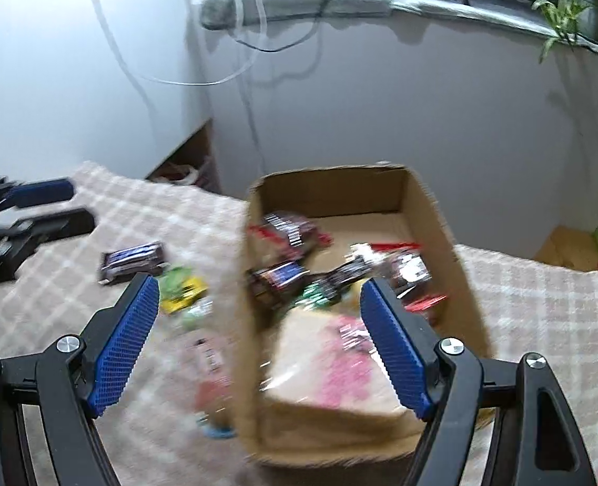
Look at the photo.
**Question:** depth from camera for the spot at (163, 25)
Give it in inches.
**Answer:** 20.6 in

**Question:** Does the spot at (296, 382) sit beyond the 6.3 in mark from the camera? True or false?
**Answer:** True

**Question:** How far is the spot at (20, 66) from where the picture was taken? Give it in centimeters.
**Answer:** 28.6 cm

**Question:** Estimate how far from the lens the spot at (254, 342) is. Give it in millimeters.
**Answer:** 242 mm

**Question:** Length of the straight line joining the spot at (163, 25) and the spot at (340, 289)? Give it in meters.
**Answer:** 0.632 m

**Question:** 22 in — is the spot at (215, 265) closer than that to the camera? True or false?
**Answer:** True

